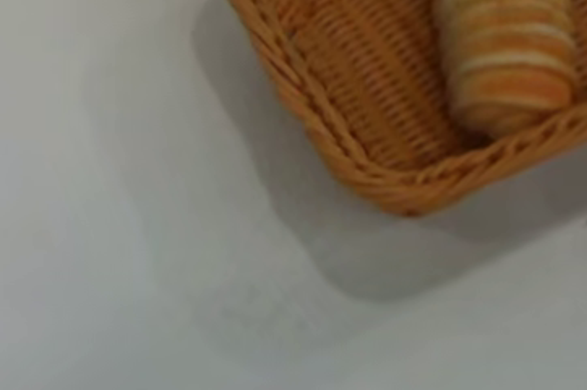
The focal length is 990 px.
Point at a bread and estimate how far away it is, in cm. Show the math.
Pixel: (500, 29)
Edges: (438, 38), (573, 29)
Span in the image = sqrt((573 - 438)**2 + (38 - 29)**2) = 135 px
Physical span ~ 6.3 cm
Distance = focal length * physical span / span in the image = 990 * 6.3 / 135 = 46.2 cm
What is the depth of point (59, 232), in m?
0.473
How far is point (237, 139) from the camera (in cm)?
49.5
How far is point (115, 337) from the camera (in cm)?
45.4
